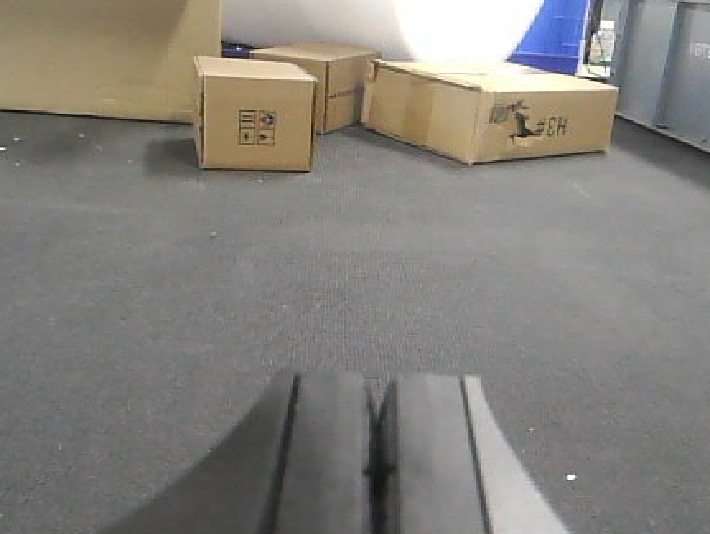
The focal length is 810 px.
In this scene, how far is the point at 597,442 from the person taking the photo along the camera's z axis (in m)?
0.398

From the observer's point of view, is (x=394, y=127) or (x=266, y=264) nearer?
(x=266, y=264)

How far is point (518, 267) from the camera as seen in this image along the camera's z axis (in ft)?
2.029

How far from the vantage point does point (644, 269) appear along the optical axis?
63.8 cm

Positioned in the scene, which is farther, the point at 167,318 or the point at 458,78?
the point at 458,78

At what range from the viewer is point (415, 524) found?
0.083 metres

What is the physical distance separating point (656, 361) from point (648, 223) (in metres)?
0.305

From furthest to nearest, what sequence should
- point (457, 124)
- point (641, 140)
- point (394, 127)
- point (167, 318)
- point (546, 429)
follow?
1. point (641, 140)
2. point (394, 127)
3. point (457, 124)
4. point (167, 318)
5. point (546, 429)

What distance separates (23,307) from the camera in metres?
0.486

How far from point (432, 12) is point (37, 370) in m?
0.832

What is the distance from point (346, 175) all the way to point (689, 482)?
1.722ft

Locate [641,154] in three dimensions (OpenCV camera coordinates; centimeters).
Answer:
(36.8, -14.5, 104.6)

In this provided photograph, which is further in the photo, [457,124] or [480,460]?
[457,124]

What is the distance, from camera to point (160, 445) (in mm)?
367

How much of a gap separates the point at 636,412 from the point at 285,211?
36.4 centimetres

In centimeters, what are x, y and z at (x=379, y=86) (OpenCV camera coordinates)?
(3.1, -22.7, 102.3)

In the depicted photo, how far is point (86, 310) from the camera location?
0.488 metres

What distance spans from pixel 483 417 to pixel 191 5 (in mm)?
940

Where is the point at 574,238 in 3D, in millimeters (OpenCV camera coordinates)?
(189, -25, 704)

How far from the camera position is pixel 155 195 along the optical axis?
71.7cm

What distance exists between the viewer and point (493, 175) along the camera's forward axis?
0.886 meters

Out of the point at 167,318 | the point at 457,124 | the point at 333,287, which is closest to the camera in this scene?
the point at 167,318
